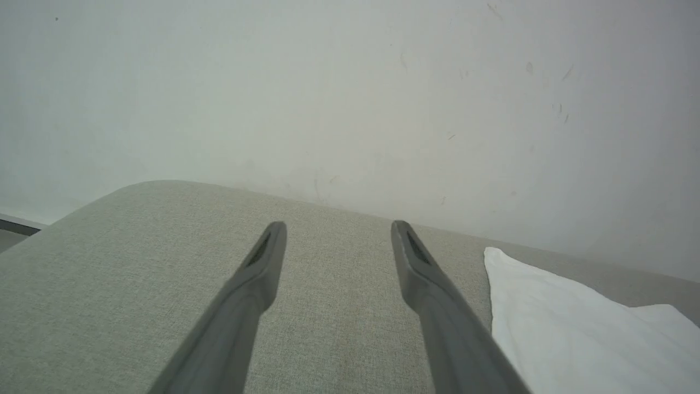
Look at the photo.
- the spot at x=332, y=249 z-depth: 33.8 cm
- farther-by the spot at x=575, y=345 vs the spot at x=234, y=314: 18.0 cm
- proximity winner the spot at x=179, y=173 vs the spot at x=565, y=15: the spot at x=565, y=15
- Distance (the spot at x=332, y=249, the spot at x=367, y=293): 7.9 cm
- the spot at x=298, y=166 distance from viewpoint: 59.0 cm
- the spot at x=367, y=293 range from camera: 28.1 cm
